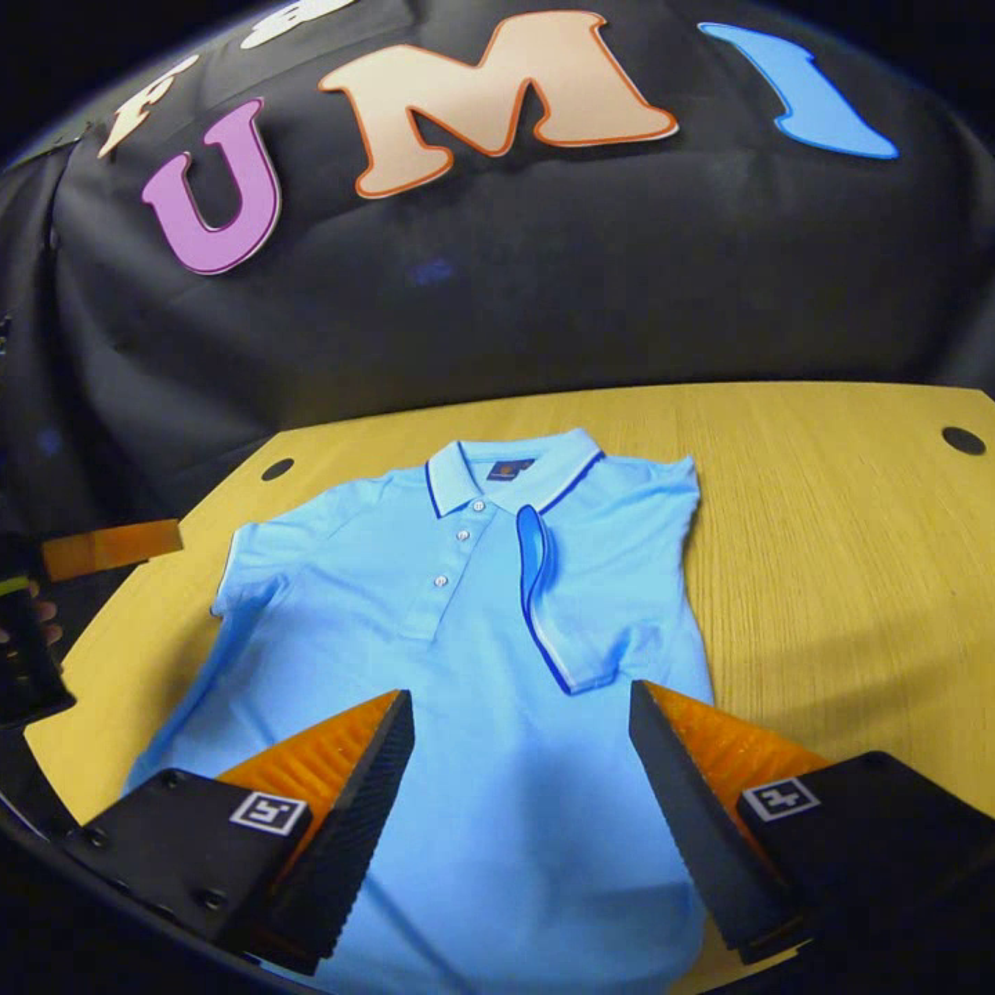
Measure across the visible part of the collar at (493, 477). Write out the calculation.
Physical size ≈ 14.8 cm
Edges: (428, 484), (587, 468)
Apparent size = √((587 − 428)² + (484 − 468)²) = 160 px
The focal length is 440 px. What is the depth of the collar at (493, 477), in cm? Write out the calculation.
Distance from the camera = focal length × physical size / apparent size = 440 × 14.8 / 160 = 40.7 cm
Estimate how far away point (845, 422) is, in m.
0.35
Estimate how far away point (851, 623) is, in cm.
19.7
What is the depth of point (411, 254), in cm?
41.7
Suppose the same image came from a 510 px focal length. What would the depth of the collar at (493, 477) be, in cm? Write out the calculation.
Distance from the camera = focal length × physical size / apparent size = 510 × 14.8 / 160 = 47.2 cm
